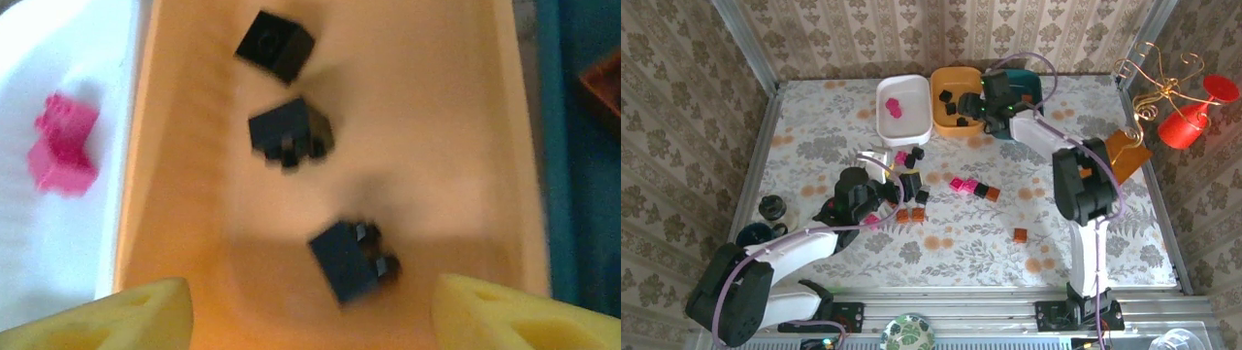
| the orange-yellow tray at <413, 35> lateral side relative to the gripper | right |
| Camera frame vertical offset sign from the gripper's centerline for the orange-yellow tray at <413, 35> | up |
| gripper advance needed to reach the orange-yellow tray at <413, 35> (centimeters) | 15.3 |
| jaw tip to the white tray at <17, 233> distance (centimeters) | 28.4 |
